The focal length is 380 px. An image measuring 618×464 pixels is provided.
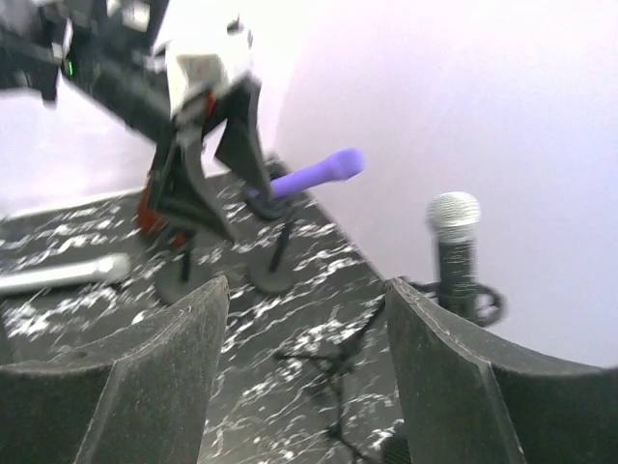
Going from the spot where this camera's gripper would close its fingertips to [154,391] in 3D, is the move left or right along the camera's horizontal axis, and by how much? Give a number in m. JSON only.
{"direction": "left", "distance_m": 0.032}

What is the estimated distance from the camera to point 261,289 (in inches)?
30.82

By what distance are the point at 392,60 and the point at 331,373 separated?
61.9 centimetres

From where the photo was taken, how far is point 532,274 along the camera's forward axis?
0.651 m

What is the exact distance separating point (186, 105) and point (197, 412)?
251 mm

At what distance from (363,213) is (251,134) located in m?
0.581

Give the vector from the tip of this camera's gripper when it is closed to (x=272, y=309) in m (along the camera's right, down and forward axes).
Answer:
(-0.073, 0.130, 0.620)

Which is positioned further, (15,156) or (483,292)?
(15,156)

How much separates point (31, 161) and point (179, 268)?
35.9cm

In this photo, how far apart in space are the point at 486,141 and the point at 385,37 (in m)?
0.292

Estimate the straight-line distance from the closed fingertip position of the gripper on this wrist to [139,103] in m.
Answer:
0.251

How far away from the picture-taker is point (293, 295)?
31.80 inches

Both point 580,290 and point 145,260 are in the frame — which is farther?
point 145,260

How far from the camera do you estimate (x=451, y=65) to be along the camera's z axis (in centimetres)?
66.2

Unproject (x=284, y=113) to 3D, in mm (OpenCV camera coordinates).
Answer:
(-69, -338, 1047)

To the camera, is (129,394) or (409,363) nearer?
(129,394)

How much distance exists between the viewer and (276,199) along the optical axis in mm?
665

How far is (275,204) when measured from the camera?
0.660 m

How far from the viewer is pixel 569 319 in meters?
0.623

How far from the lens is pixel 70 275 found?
0.664m

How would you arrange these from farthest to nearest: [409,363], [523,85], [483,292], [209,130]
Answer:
1. [523,85]
2. [483,292]
3. [209,130]
4. [409,363]

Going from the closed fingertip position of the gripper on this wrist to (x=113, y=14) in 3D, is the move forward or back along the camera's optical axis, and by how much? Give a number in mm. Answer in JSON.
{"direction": "forward", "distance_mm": 134}

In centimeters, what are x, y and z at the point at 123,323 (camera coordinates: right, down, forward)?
(-32.9, 15.4, 66.4)

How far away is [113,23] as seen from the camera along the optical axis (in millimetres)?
288

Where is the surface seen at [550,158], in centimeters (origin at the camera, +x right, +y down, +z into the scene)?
(37.6, -12.1, 58.4)

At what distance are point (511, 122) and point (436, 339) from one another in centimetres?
64.0

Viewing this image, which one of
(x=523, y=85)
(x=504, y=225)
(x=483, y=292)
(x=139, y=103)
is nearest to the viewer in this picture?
(x=139, y=103)
